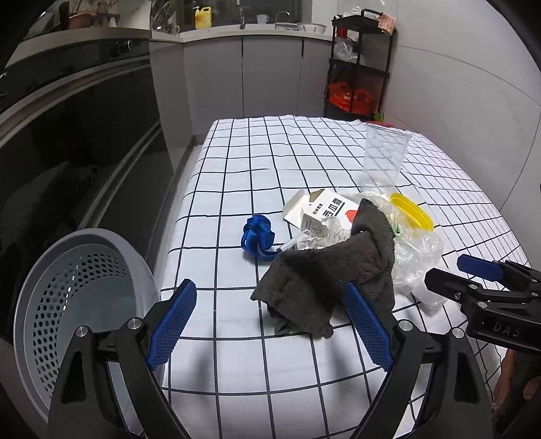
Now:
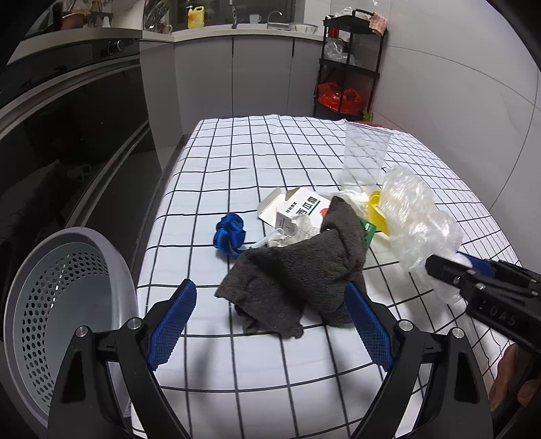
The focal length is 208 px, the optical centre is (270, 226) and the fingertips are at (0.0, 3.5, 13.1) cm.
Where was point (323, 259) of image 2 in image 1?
[357, 261]
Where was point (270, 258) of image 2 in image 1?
[307, 260]
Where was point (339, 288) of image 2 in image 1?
[371, 288]
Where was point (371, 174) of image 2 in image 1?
[388, 175]
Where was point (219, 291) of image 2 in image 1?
[255, 293]
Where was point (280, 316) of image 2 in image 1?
[312, 317]
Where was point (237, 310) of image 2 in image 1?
[271, 311]
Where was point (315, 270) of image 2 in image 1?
[350, 271]
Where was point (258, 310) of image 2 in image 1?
[292, 312]
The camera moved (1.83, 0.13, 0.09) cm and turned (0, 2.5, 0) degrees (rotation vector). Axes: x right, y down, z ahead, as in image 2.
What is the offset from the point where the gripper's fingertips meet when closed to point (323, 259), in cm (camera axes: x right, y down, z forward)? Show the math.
In image 1: (357, 261)
Lens distortion: too large to triangulate
Depth by eye ≈ 12.9 cm
Right of the camera ≈ 3.4 cm
Down from the camera ≈ 2.2 cm
Offset = (right, down, depth) − fingertips = (3.4, 2.2, 12.9) − (0.0, 3.5, 13.1) = (3.4, -1.3, -0.2) cm
Between the fingers? maybe
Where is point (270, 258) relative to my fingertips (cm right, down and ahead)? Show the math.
In image 1: (307, 260)
Lens distortion: small
Without the rotation = (307, 260) rotated by (0, -2.5, 0) degrees = (298, 260)
Disparity in x = 298 − 270 = 28 px
Pixels from centre = 298 − 270 = 28 px
Depth = (focal length × move right − pixels from centre × move ahead) / disparity = (208 × 1.83 − 28 × 0.09) / 28 = (380.64 − 2.52) / 28 = 378.12 / 28 = 13.5 cm
Right of the camera = (x − centre x) × depth / focal length = (270 − 270) × 13.5 / 208 = 0.0 cm
Down from the camera = (y − centre y) × depth / focal length = (258 − 226) × 13.5 / 208 = 2.1 cm
Offset = (right, down, depth) − fingertips = (0.0, 2.1, 13.5) − (0.0, 3.5, 13.1) = (0.0, -1.4, 0.4) cm
Between the fingers? maybe
